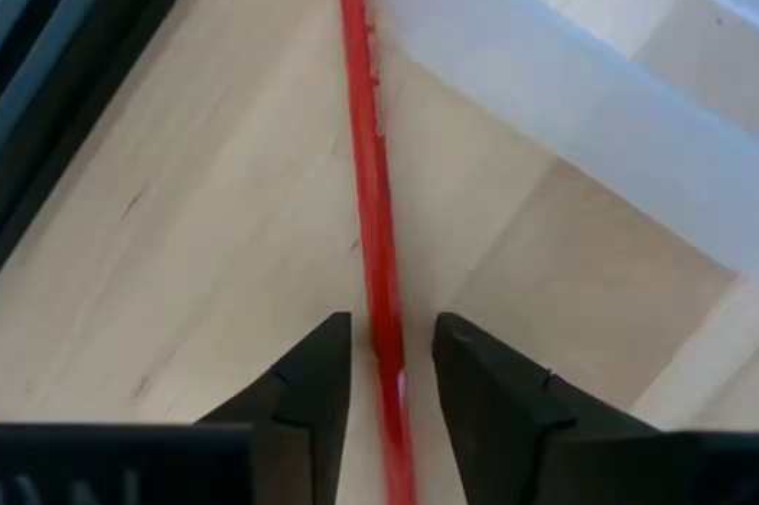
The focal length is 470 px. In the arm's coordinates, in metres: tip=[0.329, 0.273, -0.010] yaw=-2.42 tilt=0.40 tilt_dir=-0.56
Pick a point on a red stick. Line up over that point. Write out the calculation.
Red stick: at (373, 185)
Going straight down, the gripper lands at: (396, 338)
Offset right in the image ~ -0.005 m
Offset up in the image ~ 0.035 m
Image right, in the arm's axes = (cos(yaw), sin(yaw)) = (cos(-2.42), sin(-2.42)) = (-0.751, -0.661)
Image up, in the arm's axes = (-sin(yaw), cos(yaw)) = (0.661, -0.751)
Move = offset right * image right + offset up * image up = -0.005 * (-0.751, -0.661) + 0.035 * (0.661, -0.751) = (0.027, -0.023) m
New position = tip + move = (0.329, 0.273) + (0.027, -0.023) = (0.356, 0.250) m
Distance to move = sqrt(0.027**2 + (-0.023)**2) = 0.035 m
Lined up before the move (within 0.02 m)? 0.035 >= 0.02, so no
